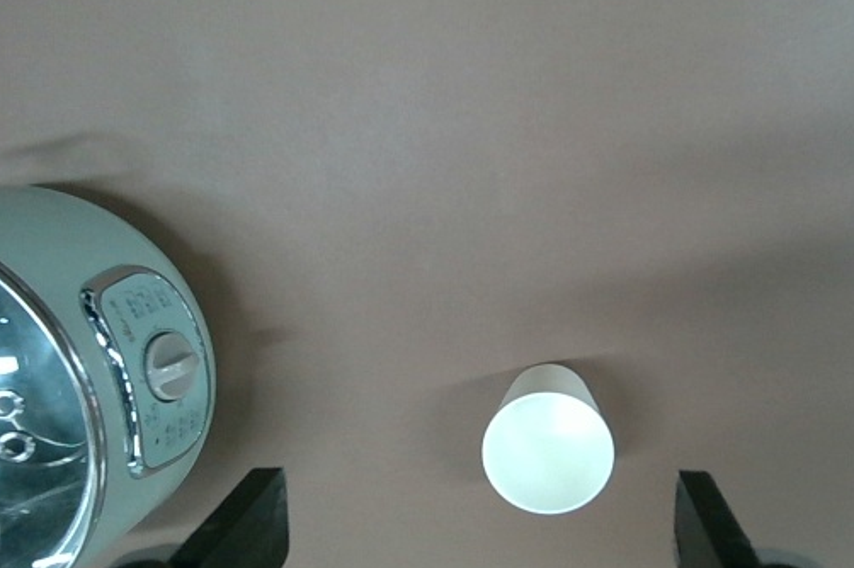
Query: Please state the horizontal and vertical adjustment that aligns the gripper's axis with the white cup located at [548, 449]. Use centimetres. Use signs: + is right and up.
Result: [2.5, -6.9]
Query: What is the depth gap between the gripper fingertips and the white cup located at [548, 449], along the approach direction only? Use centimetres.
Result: 21.4
